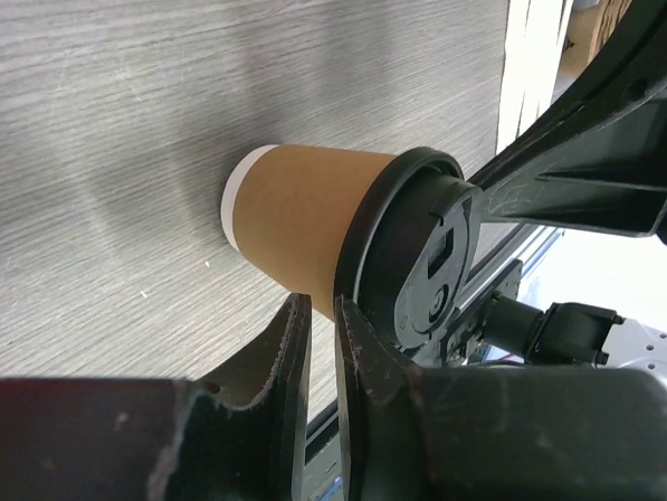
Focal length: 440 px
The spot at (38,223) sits 0.161 m from the camera.
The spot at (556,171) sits 0.186 m from the camera.
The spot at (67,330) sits 0.181 m from the camera.
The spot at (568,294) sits 0.802 m from the camera.
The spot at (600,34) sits 0.446 m from the camera.
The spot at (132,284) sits 0.197 m from the camera.
